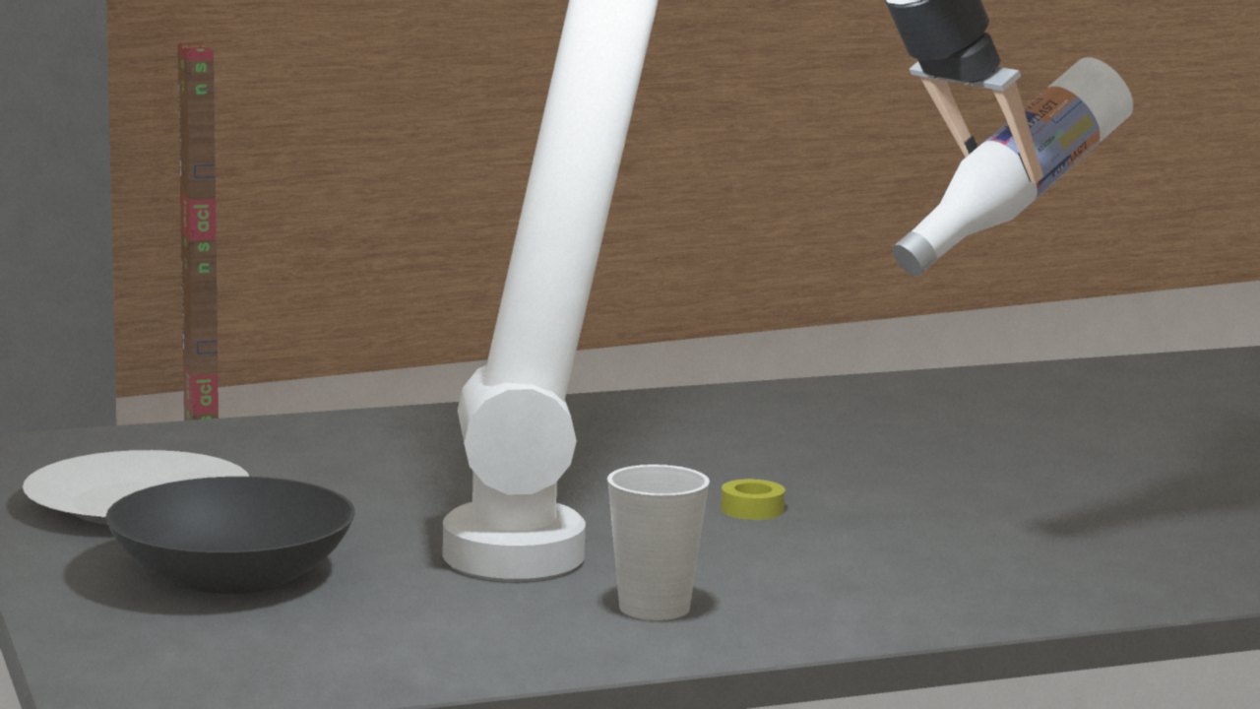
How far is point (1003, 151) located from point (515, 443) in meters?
0.439

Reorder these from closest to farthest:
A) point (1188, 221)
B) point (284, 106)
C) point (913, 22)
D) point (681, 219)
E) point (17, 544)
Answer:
1. point (913, 22)
2. point (17, 544)
3. point (284, 106)
4. point (681, 219)
5. point (1188, 221)

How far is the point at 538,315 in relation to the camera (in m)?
1.998

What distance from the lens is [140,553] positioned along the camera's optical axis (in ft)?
6.396

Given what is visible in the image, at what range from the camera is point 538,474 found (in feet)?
6.610

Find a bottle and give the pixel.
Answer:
[1001,169]

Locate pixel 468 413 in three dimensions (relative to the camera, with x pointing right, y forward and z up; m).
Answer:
(-0.125, 2.016, -0.045)

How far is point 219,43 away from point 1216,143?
2836 millimetres

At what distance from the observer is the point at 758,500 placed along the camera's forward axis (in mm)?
2190

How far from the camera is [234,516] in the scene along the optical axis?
2092 mm

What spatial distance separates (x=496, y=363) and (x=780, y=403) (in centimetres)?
59.0

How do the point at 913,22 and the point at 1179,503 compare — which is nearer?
the point at 913,22

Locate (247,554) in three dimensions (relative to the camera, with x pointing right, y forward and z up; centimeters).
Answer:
(-28.2, 192.7, -14.7)

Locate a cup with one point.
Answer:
(657, 538)

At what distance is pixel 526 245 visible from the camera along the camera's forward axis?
199.5 cm

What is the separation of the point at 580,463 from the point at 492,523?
30.6 centimetres

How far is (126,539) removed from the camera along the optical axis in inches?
76.83

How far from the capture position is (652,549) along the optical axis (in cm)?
193.3
